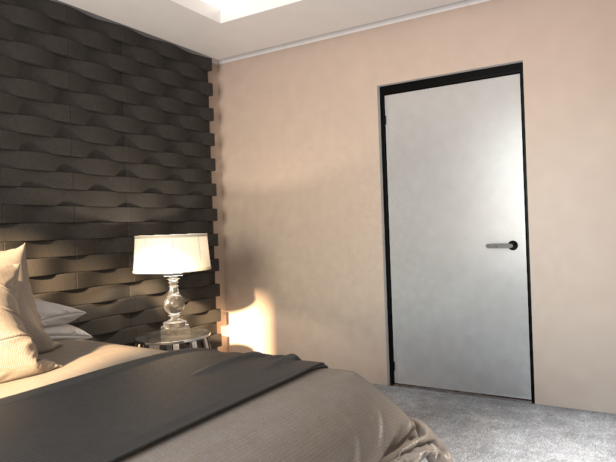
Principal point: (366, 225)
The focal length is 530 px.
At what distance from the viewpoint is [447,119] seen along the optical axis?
3513mm

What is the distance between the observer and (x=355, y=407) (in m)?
1.79

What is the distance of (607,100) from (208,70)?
293 centimetres

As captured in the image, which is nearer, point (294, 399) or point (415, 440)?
point (294, 399)

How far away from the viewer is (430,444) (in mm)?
2016

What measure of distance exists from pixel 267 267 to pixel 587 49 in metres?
2.71

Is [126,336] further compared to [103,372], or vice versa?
[126,336]

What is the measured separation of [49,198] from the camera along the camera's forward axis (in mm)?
3029

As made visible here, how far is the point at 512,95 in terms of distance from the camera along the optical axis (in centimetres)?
330

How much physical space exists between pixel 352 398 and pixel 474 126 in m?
2.16

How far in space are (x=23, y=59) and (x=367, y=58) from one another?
2.08 m

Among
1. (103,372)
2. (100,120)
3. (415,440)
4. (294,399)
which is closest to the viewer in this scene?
(294,399)

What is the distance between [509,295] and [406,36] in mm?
1847

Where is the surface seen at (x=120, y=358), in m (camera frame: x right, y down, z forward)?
(-0.98, 0.53, 2.11)

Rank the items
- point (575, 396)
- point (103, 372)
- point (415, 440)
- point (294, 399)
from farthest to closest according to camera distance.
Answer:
point (575, 396) → point (415, 440) → point (103, 372) → point (294, 399)

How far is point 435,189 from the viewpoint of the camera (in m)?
3.56

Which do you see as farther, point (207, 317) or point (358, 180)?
point (207, 317)

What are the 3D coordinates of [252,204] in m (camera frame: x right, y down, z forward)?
(-0.91, -0.17, 4.25)

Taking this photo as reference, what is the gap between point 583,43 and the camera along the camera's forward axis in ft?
10.0

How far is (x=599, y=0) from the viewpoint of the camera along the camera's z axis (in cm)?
301

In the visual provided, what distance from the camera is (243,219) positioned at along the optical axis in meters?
4.29

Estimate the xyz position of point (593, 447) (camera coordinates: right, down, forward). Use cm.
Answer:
(111, 108, 258)

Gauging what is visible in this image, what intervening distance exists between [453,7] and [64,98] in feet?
8.11
